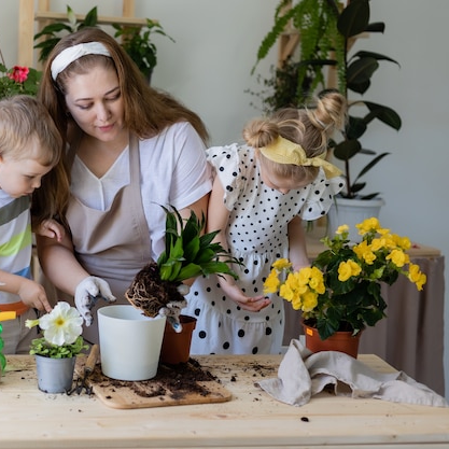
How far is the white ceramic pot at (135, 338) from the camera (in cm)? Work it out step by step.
Edge pixels: (130, 305), (130, 381)
Actual span ≈ 14.2 cm
Span in the image = 381 − 305 = 76 px
Focal length ≈ 840 px
Distance = focal length × actual span / span in the image = 840 × 14.2 / 76 = 156.9 cm
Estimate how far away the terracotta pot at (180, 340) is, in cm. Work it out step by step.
Edge pixels: (182, 315), (173, 365)
Actual span ≈ 10.1 cm
Span in the image = √((182 − 173)² + (365 − 315)²) = 51 px
Distance = focal length × actual span / span in the image = 840 × 10.1 / 51 = 166.4 cm
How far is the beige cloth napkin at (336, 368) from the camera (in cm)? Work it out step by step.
Edge pixels: (282, 359), (447, 405)
Actual span ≈ 32.1 cm
Span in the image = √((447 − 282)² + (405 − 359)²) = 171 px
Distance = focal length × actual span / span in the image = 840 × 32.1 / 171 = 157.7 cm
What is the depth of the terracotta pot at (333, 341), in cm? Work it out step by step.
Edge pixels: (304, 337), (359, 346)
Actual span ≈ 11.1 cm
Span in the image = √((359 − 304)² + (346 − 337)²) = 56 px
Distance = focal length × actual span / span in the image = 840 × 11.1 / 56 = 166.5 cm
